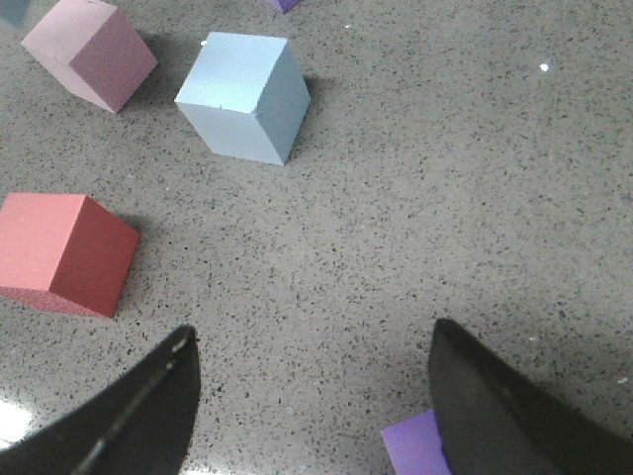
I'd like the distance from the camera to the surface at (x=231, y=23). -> roughly 16.6 inches
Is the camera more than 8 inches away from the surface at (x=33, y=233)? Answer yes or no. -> yes
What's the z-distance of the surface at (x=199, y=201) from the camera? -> roughly 13.8 inches
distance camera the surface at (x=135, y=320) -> roughly 12.7 inches
